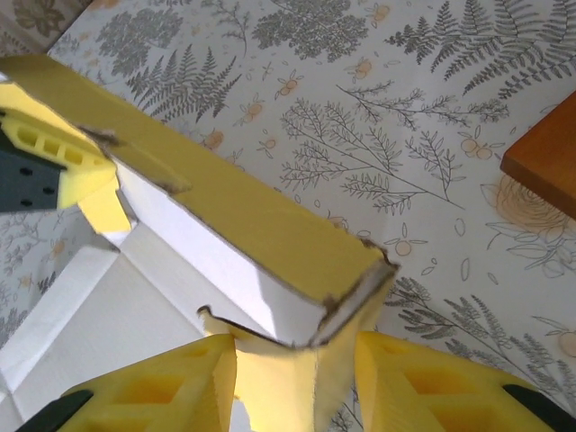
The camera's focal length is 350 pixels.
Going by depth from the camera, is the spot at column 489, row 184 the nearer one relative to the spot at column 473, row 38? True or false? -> True.
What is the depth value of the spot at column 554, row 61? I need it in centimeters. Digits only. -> 21.8
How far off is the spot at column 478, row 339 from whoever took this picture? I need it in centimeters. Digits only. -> 17.7
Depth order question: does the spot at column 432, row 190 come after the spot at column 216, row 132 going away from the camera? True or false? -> False.
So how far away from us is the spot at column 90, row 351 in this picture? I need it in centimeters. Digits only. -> 24.8
